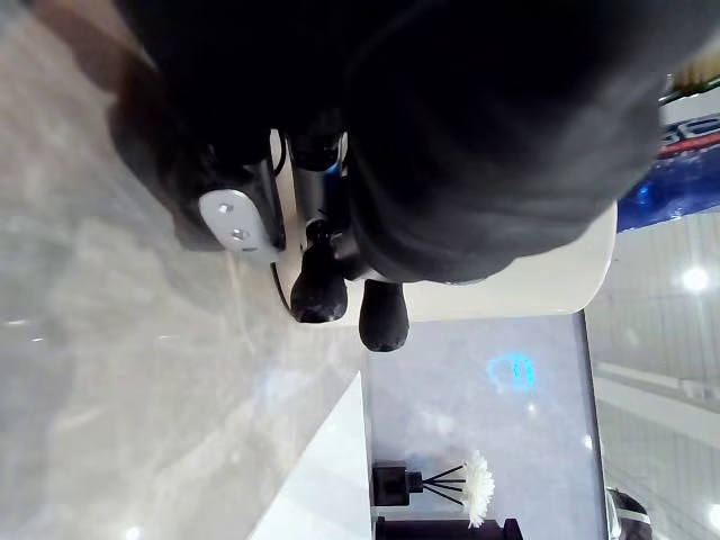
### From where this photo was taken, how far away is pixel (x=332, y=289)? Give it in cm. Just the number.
10.4

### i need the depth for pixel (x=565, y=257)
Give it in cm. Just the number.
14.1

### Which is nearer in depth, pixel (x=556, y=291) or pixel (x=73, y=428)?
pixel (x=73, y=428)

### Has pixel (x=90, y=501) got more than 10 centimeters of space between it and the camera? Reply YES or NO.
NO

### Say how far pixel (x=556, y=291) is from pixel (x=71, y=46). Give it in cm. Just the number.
16.7

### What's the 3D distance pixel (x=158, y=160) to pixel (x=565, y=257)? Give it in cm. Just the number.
14.5

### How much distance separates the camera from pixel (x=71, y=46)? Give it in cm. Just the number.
6.1

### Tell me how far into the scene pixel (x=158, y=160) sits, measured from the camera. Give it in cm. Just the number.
8.2

